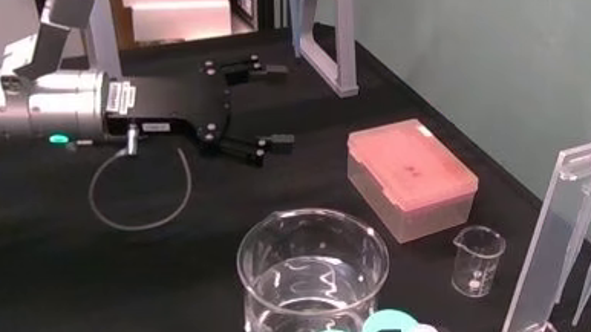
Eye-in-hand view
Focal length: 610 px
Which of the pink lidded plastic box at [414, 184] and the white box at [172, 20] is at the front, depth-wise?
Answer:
The pink lidded plastic box
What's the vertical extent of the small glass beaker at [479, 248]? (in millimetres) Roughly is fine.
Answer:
48 mm
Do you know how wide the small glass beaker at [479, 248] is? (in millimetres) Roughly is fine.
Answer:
33 mm
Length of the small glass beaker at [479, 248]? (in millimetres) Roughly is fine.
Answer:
59 mm
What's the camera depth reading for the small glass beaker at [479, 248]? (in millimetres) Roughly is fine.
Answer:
526 mm
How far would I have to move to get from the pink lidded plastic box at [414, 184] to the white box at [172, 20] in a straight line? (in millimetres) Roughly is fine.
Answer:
1454 mm
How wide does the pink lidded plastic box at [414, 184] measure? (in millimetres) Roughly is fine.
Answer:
127 mm
